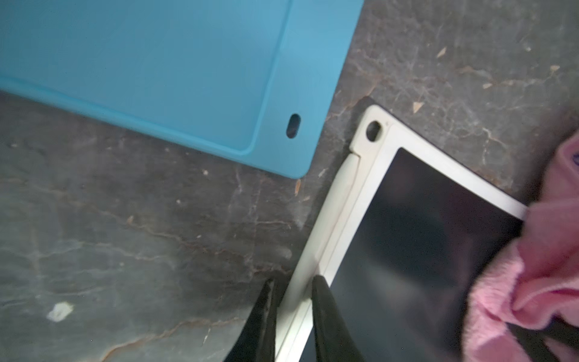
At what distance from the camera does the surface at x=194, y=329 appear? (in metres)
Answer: 0.086
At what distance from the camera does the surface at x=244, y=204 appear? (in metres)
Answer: 0.079
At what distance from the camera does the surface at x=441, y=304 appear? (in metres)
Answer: 0.113
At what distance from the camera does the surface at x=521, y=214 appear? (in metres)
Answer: 0.114
